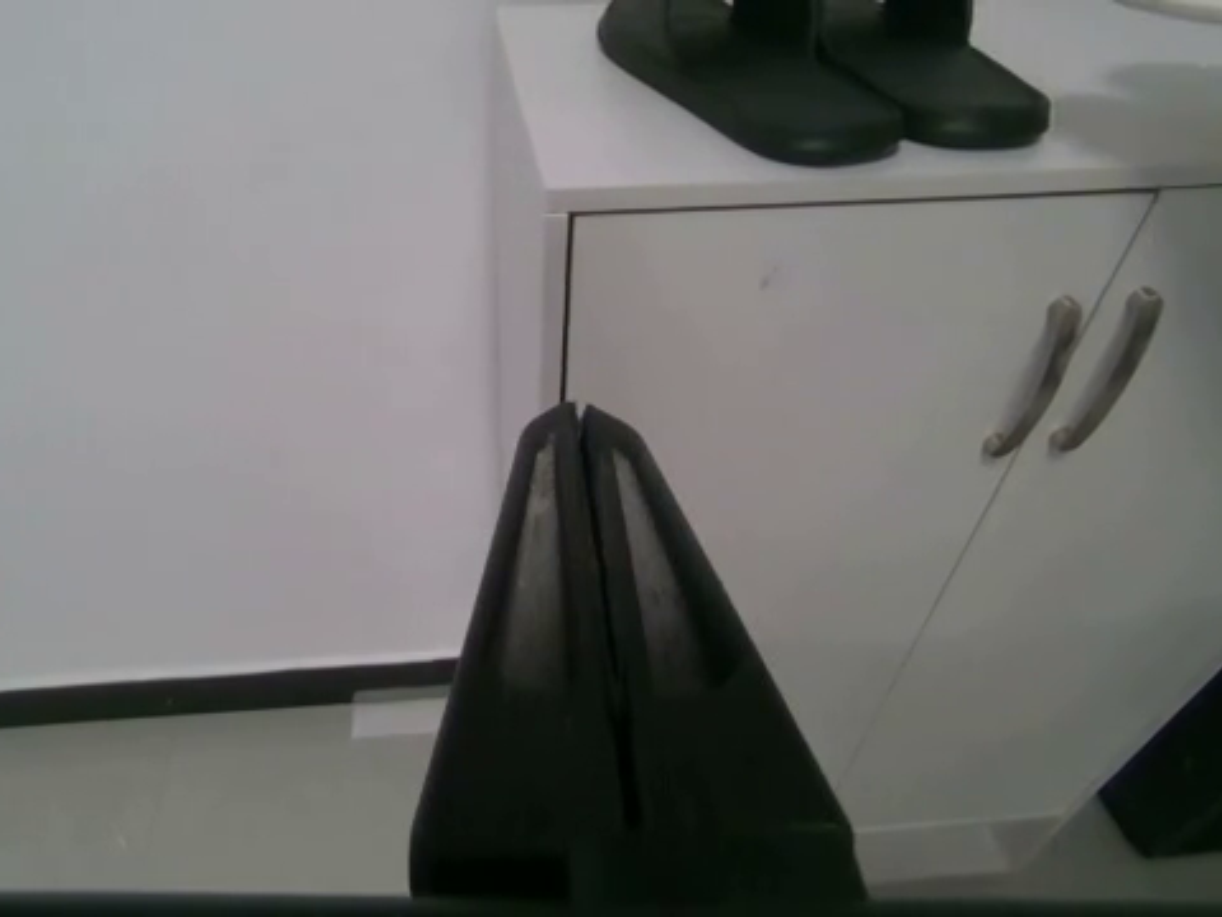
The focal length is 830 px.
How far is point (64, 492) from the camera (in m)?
0.792
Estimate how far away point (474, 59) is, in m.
0.583
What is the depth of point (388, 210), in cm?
64.5
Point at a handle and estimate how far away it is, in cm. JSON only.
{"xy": [1144, 306], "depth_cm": 39.8}
